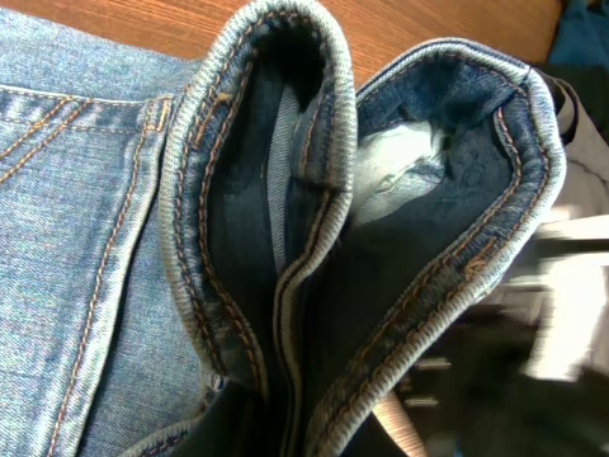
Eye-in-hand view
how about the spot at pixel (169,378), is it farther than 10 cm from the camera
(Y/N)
Y.

